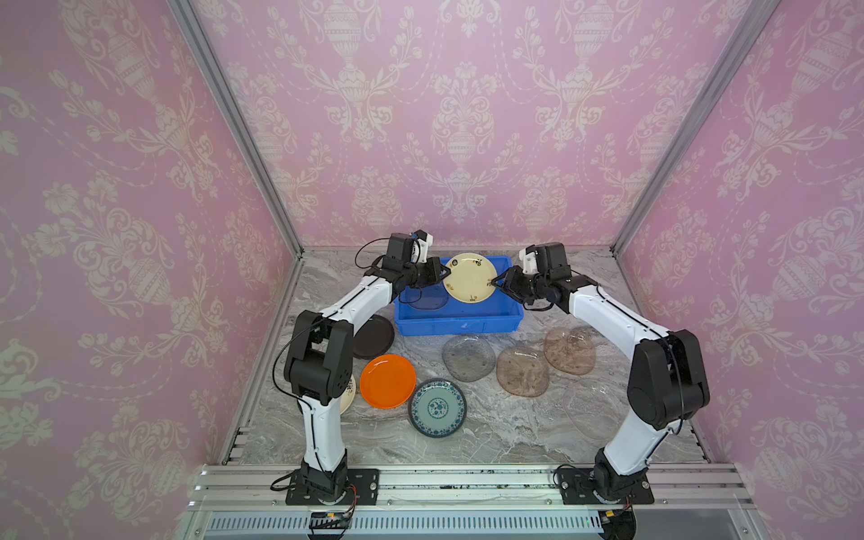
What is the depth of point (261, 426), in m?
0.847
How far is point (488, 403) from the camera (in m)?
0.876
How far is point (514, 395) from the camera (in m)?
0.884
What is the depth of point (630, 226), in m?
1.160
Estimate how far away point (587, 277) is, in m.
0.687
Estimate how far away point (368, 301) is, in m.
0.633
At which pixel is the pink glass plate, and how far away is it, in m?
(567, 351), 0.976 m
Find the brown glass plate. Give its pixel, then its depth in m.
(523, 371), 0.936 m
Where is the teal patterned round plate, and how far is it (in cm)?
(438, 408), 86.6 cm
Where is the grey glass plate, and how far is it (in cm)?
(469, 357), 96.1 cm
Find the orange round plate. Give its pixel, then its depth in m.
(393, 383), 0.896 m
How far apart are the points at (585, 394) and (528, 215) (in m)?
0.598
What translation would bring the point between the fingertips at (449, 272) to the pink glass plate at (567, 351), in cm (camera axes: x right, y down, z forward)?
34.6, 23.0, 3.4
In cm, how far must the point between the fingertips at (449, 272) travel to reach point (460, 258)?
4.9
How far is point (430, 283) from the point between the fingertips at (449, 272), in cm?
10.8
